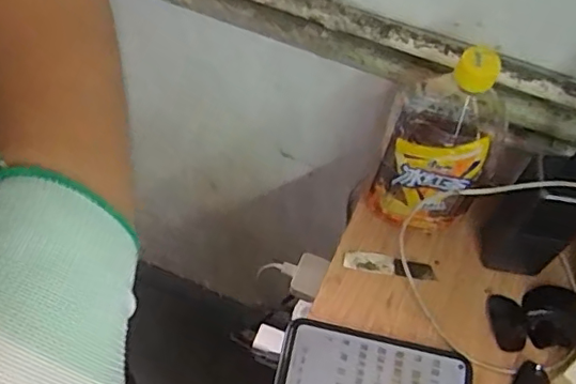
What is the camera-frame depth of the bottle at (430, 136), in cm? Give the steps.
Opposite edges: (478, 45), (417, 228)
Real size parallel to the image plane ≈ 16.8 cm
Apparent size = √((478 - 417)² + (228 - 45)²) = 193 px
Focal length ≈ 610 px
Distance = focal length · real size / apparent size = 610 · 16.8 / 193 = 53.1 cm
